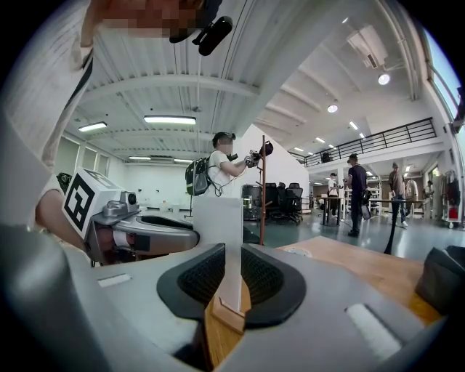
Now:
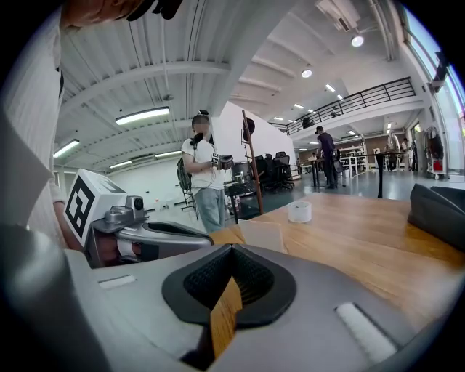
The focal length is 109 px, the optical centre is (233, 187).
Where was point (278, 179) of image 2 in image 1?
[287, 210]
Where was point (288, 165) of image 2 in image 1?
[299, 197]
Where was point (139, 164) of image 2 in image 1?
[157, 163]
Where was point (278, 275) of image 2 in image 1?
on the gripper
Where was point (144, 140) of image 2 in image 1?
[167, 142]
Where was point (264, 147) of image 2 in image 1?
[279, 176]
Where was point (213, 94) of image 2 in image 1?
[240, 115]
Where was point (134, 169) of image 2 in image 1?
[151, 166]
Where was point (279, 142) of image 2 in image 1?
[295, 172]
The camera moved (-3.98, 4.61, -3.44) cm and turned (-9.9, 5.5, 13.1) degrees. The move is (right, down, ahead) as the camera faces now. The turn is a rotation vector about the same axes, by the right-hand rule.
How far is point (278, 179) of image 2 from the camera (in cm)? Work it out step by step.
Match in image 1: (287, 210)
Lens distortion: small
With the camera's turn undone = (287, 210) rotated by (9.9, -5.5, -13.1) degrees = (276, 180)
Parallax in x = 276 − 278 = -2 px, too small to triangulate
Depth by eye ≈ 280.9 cm
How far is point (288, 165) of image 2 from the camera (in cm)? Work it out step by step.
Match in image 1: (299, 197)
Lens distortion: too large to triangulate
Depth by eye ≈ 299.9 cm
